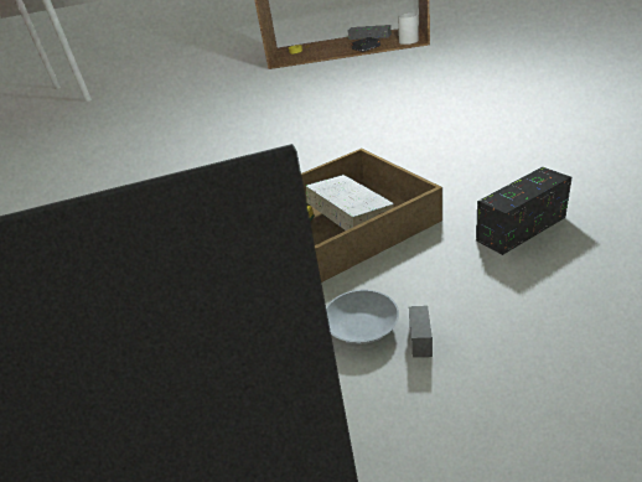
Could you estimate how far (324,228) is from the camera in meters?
1.044

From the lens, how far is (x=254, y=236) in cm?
25.3

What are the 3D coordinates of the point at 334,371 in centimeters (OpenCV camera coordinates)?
(0.8, 8.2, 31.9)

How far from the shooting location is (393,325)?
2.489ft

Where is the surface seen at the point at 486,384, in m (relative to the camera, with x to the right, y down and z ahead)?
(0.220, 0.191, 0.682)

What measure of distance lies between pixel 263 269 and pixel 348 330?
0.549 m

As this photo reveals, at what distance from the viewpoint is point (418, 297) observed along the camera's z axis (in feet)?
2.752

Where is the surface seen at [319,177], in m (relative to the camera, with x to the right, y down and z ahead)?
(-0.004, -0.138, 1.124)

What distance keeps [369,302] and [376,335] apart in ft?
0.221

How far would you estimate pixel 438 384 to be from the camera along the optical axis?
0.692 metres

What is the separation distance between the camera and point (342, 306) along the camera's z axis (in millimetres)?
828

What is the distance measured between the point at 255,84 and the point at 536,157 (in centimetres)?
112.0

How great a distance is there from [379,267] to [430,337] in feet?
0.758

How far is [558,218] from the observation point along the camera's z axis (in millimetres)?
947

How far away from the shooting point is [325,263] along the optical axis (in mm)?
891

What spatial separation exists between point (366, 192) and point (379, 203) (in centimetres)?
5.5

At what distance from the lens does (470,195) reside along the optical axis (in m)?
1.073

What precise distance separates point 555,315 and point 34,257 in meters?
0.726
